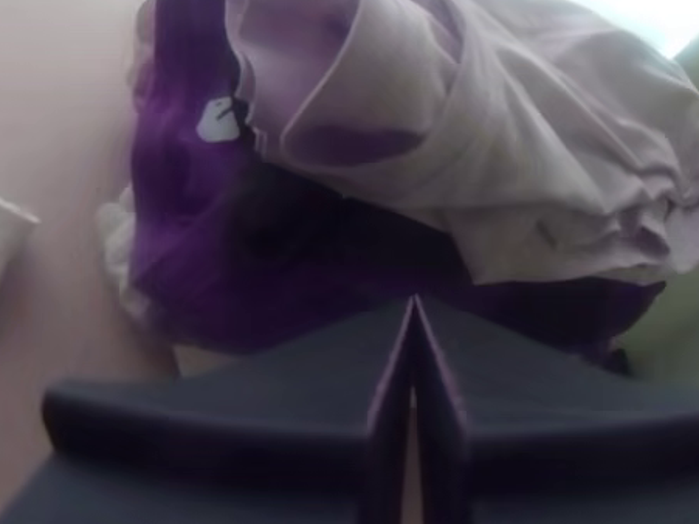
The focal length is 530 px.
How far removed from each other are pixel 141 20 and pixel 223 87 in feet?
0.334

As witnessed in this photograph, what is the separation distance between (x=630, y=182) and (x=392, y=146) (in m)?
0.147

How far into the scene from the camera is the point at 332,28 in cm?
16.4

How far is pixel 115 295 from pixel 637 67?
321 mm

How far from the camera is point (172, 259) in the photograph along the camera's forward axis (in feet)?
0.623

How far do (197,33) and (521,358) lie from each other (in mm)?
235

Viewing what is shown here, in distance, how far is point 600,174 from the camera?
8.96 inches

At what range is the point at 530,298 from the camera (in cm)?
24.8

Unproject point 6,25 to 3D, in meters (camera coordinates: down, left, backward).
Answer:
(-0.156, 0.260, -0.304)

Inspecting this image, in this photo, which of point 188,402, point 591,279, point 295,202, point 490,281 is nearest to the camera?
point 188,402

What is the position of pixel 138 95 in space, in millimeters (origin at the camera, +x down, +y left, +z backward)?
(-86, 118, -267)

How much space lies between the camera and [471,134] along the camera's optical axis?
0.544ft

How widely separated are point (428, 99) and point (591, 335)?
18.6 cm

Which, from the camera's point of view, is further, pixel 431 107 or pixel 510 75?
pixel 510 75

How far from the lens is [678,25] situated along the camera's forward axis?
0.580 meters

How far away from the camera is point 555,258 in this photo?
0.220m

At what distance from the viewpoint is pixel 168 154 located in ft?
0.694

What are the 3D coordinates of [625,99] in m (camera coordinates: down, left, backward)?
(-0.087, -0.153, -0.258)

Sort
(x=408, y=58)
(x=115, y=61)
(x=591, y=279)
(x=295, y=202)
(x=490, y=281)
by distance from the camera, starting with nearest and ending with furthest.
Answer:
(x=408, y=58), (x=295, y=202), (x=490, y=281), (x=591, y=279), (x=115, y=61)

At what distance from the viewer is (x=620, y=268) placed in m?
0.233

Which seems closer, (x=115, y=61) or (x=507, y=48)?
(x=507, y=48)

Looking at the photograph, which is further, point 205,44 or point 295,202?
point 205,44

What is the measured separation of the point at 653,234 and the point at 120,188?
0.300 metres
